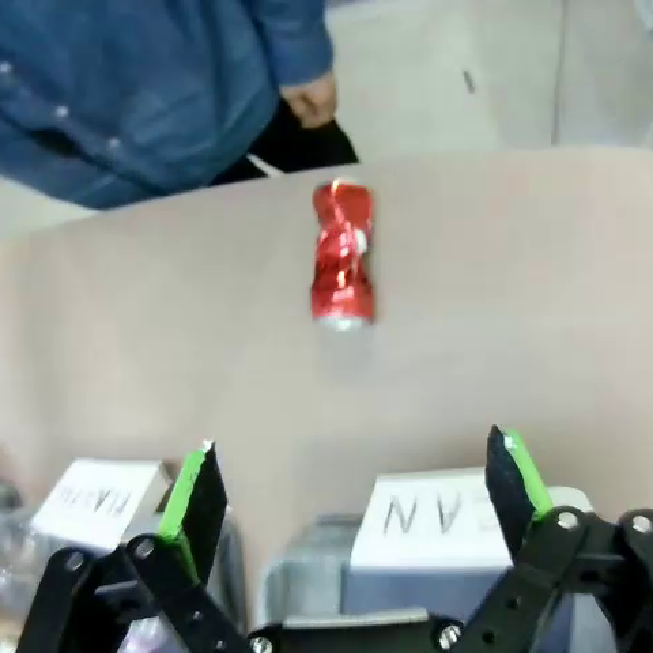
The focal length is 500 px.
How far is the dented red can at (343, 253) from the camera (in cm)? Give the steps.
Actual size ≈ 4.5 cm
Edges: (314, 254), (366, 253)
Apparent size = √((366 - 314)² + (254 - 253)²) = 52 px
Depth = focal length · actual size / apparent size = 500 · 4.5 / 52 = 43.3 cm
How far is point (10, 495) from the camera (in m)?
0.532
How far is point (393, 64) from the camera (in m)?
1.446
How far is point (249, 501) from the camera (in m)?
0.461
